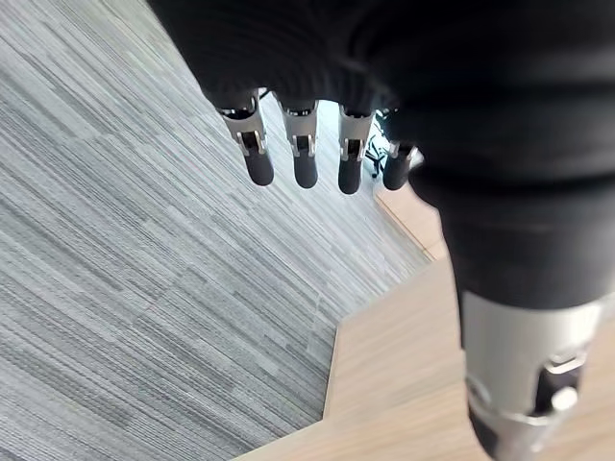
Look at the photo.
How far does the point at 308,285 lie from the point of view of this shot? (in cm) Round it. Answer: 118 centimetres.
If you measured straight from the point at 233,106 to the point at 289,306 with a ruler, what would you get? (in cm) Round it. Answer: 96 centimetres.
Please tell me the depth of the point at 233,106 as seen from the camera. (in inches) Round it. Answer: 4 inches.
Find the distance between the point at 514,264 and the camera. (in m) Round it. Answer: 0.06 metres.
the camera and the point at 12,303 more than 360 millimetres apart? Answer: Yes.
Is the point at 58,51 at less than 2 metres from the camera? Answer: Yes.
